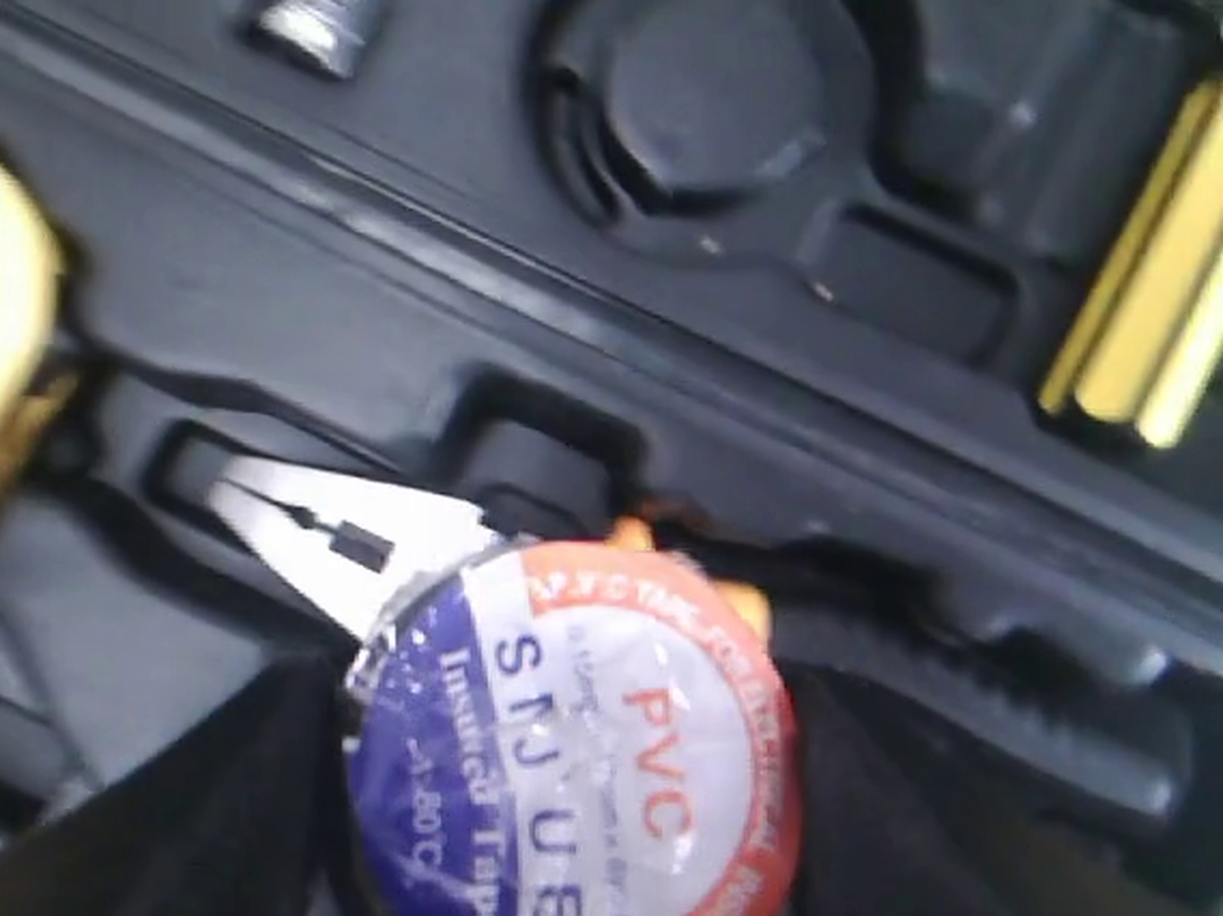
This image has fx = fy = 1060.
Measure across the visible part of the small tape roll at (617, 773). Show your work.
True size ≈ 4.5 cm
Edge pixels: (349, 786), (796, 786)
Size in the image = 796 - 349 = 447 px
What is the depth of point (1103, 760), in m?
0.16
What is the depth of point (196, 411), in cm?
16.8
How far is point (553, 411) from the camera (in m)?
0.16
